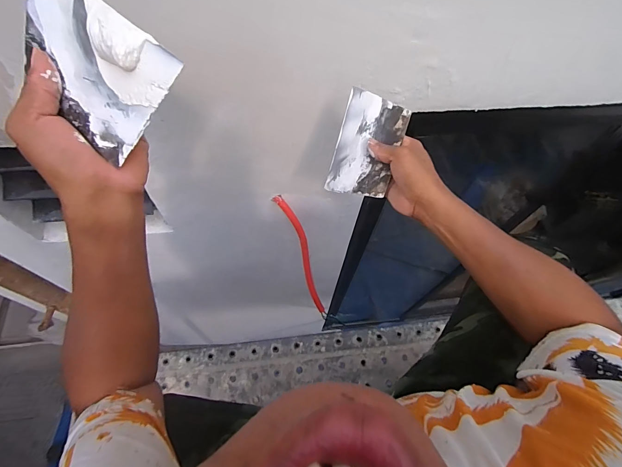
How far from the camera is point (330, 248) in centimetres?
115.8

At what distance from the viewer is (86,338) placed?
11.98 inches

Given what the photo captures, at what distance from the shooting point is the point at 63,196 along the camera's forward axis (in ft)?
0.780

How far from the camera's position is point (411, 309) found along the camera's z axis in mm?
2537

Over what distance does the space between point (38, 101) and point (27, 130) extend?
0.080 feet

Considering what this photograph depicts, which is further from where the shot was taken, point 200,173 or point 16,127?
point 200,173

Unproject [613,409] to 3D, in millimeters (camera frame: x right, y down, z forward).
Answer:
(171, 100, 183)

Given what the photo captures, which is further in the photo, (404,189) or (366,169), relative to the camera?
(366,169)

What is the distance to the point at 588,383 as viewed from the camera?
0.211m

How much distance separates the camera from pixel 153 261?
1057 millimetres

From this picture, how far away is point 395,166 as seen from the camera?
0.404 m

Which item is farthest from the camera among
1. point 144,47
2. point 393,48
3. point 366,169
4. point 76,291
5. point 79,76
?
point 393,48

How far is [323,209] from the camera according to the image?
0.988 meters

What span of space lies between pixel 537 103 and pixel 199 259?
1.046 m

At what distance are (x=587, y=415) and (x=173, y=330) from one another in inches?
55.94

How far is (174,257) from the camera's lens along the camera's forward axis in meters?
1.096

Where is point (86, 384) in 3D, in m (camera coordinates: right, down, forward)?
(-0.222, 0.149, 0.319)

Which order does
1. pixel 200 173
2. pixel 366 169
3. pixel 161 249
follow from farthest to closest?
pixel 161 249, pixel 200 173, pixel 366 169

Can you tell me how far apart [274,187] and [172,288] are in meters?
0.692

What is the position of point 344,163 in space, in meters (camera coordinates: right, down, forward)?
(0.050, -0.102, 0.477)

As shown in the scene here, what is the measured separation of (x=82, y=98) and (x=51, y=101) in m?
0.020

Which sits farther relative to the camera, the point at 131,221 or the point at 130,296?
the point at 130,296

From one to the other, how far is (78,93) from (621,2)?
81.3cm
